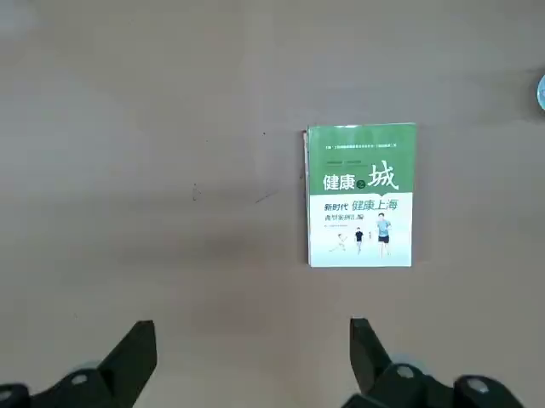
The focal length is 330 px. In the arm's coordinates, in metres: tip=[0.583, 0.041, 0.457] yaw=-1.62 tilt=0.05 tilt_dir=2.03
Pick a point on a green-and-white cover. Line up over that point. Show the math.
Green-and-white cover: pixel (360, 166)
Going straight down, the gripper lands at: (280, 200)
Gap right in the image ~ 0.133 m
Gap up in the image ~ 0.062 m
Image right, in the arm's axes = (cos(yaw), sin(yaw)) = (cos(-1.62), sin(-1.62)) = (-0.049, -0.999)
Image up, in the arm's axes = (-sin(yaw), cos(yaw)) = (0.999, -0.049)
Move = gap right * image right + gap up * image up = 0.133 * (-0.049, -0.999) + 0.062 * (0.999, -0.049) = (0.055, -0.136) m
New position = tip + move = (0.583, 0.041) + (0.055, -0.136) = (0.638, -0.095) m
Distance to move = sqrt(0.055**2 + (-0.136)**2) = 0.147 m
Lined up before moving (within 0.02 m)? 0.147 >= 0.02, so no
